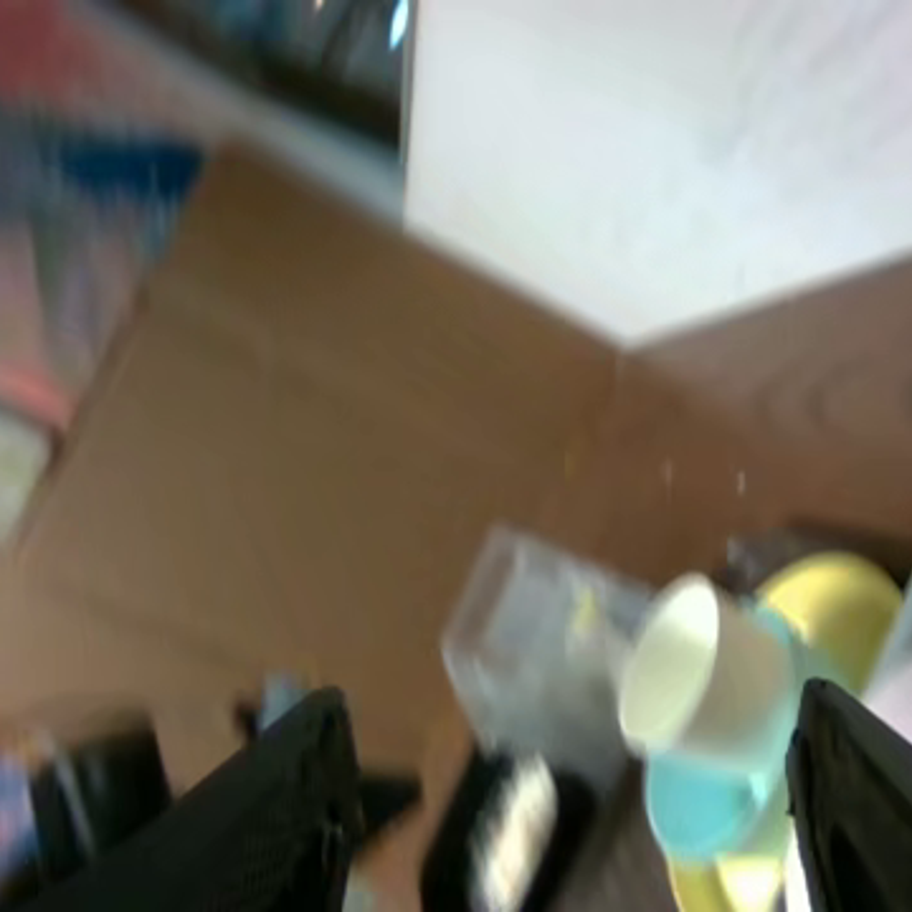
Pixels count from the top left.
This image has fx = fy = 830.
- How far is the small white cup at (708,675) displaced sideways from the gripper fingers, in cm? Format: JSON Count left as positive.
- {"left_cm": -5.8}
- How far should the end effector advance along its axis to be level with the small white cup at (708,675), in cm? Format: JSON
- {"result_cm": 18.6}
